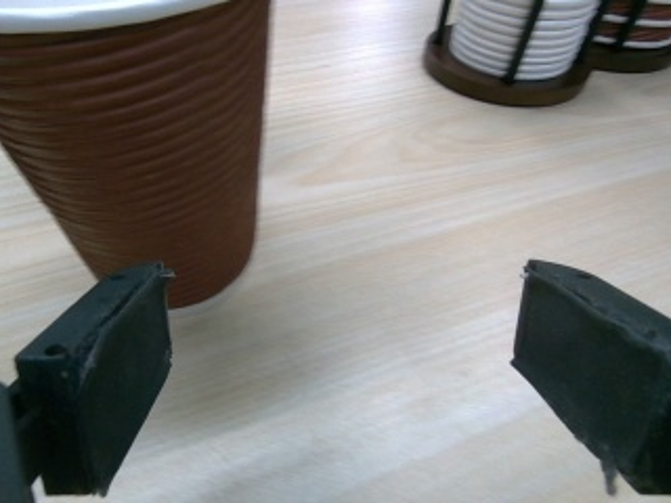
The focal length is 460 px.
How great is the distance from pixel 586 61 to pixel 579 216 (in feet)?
0.48

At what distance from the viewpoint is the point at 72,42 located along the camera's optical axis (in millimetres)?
85

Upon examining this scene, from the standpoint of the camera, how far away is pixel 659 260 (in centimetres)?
20.1

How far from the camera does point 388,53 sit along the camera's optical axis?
332 millimetres

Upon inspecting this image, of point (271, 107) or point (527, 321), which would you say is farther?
point (271, 107)

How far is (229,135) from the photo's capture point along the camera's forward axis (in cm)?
12.4

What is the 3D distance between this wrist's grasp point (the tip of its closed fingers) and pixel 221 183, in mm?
50

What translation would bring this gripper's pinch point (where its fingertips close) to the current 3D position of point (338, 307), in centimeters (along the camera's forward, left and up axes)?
(5.9, 0.1, -1.3)

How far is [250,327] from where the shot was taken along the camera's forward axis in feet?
0.54

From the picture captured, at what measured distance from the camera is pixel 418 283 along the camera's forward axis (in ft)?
0.60

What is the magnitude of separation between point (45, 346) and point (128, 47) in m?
0.06

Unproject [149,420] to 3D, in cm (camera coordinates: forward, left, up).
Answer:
(13.7, 5.8, -5.2)

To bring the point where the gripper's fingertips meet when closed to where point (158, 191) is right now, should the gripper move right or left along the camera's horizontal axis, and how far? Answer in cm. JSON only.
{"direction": "left", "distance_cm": 5.0}

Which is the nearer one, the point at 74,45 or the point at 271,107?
the point at 74,45

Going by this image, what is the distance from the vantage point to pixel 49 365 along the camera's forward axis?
0.193ft

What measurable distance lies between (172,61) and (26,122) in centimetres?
3.6

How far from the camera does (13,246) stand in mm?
181

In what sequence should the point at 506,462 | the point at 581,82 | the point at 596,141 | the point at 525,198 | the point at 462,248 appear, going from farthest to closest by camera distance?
1. the point at 581,82
2. the point at 596,141
3. the point at 525,198
4. the point at 462,248
5. the point at 506,462

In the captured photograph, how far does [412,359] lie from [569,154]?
164mm

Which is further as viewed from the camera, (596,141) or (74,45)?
(596,141)

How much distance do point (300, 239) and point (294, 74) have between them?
15.6cm

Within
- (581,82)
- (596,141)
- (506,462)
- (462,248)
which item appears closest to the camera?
(506,462)

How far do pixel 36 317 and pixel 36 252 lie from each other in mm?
35

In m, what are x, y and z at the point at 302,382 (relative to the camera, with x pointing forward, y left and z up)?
(0.150, 0.011, -0.043)

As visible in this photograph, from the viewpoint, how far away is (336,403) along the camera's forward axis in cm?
14.6

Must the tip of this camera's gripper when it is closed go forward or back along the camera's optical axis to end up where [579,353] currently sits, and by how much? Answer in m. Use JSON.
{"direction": "back", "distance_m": 0.034}

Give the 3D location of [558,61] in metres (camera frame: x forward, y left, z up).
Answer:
(0.280, -0.133, 0.114)
